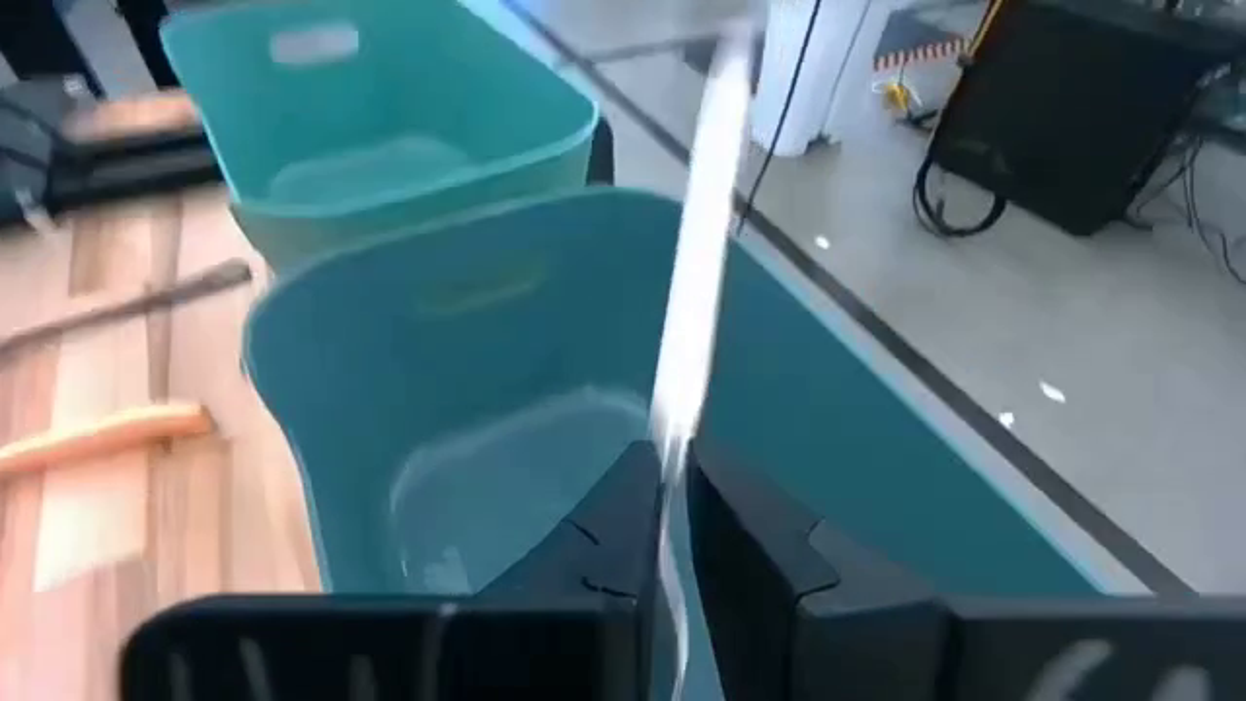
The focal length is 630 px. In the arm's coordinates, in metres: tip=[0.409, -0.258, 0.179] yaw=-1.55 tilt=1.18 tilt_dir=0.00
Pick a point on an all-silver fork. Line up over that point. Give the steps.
All-silver fork: pixel (699, 291)
Where the gripper would land: (679, 461)
Error right in the image ≈ 0.005 m
Error up in the image ≈ 0.028 m
Image right, in the arm's axes = (cos(yaw), sin(yaw)) = (cos(-1.55), sin(-1.55)) = (0.021, -1.000)
Image up, in the arm's axes = (-sin(yaw), cos(yaw)) = (1.000, 0.021)
Move = error right × image right + error up × image up = 0.005 × (0.021, -1.000) + 0.028 × (1.000, 0.021) = (0.028, -0.004) m
New position = tip + move = (0.409, -0.258) + (0.028, -0.004) = (0.437, -0.262) m
Length of the move = √(0.028² + (-0.004)²) = 0.028 m
Lined up to begin with (within 0.02 m)? 0.028 ≥ 0.02, so no
